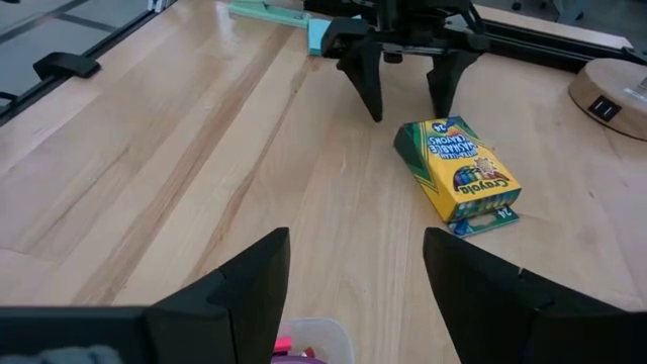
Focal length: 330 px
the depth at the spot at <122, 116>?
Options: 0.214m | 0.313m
0.313m
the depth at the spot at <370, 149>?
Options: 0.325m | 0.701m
0.325m
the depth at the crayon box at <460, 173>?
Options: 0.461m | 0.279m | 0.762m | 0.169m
0.279m
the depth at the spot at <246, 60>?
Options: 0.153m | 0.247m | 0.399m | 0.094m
0.399m
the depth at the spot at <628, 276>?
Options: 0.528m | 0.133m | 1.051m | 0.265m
0.265m
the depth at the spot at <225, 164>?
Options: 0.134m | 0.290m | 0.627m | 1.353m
0.290m
